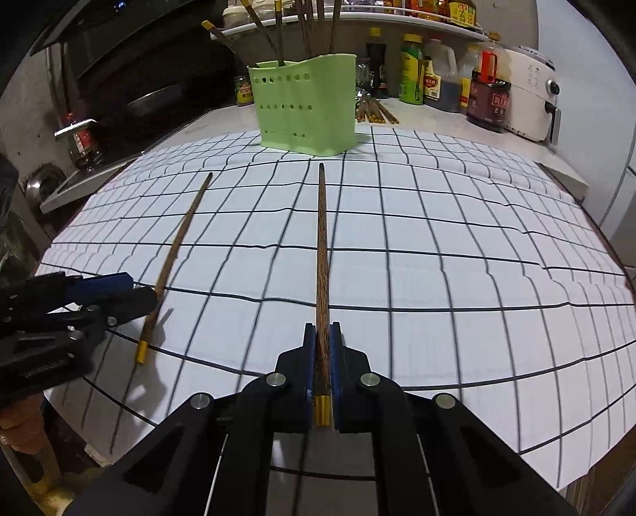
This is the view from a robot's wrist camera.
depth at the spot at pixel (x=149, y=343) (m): 0.130
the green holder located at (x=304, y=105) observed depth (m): 0.246
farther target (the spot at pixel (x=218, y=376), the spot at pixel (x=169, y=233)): spot at pixel (x=169, y=233)
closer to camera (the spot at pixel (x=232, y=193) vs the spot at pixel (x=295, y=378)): spot at pixel (x=295, y=378)
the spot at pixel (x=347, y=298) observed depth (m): 0.147
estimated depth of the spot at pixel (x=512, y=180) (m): 0.247
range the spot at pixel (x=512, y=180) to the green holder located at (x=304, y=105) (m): 0.297
